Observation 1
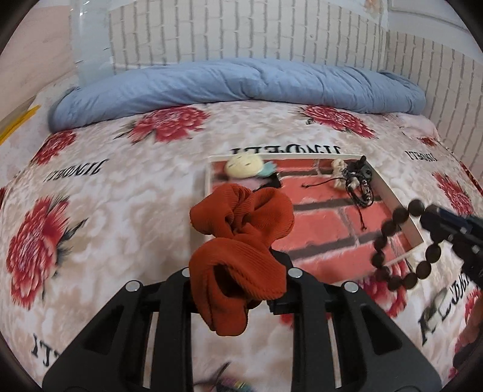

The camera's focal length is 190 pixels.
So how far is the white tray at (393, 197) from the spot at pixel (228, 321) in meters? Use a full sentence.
From the white tray at (393, 197) to the spot at pixel (228, 321) it is 0.353 meters.
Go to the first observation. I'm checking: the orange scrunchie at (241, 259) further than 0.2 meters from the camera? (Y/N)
N
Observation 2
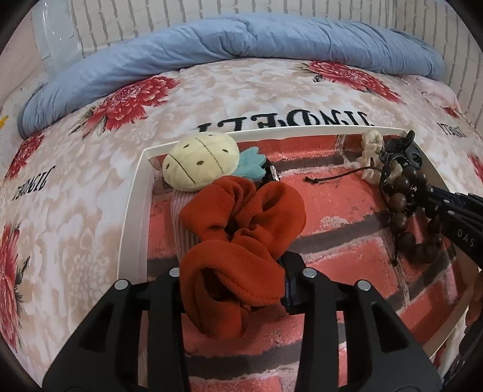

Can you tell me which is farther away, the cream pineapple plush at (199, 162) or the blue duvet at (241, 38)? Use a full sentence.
In this photo, of the cream pineapple plush at (199, 162) and the blue duvet at (241, 38), the more distant one is the blue duvet.
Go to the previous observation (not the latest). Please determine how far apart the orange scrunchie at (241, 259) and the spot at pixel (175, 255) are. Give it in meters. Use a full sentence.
The real-world distance between the orange scrunchie at (241, 259) and the spot at pixel (175, 255) is approximately 0.171 meters.
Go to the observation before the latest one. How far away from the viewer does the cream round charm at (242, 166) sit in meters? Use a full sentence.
The distance from the camera to the cream round charm at (242, 166) comes out to 0.270 meters.
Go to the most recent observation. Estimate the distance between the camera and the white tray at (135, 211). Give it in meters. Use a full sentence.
The camera sees the white tray at (135, 211) at a depth of 0.127 meters.
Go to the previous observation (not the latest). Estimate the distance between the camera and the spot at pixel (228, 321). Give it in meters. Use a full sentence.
Measured from the camera, the spot at pixel (228, 321) is 0.066 meters away.
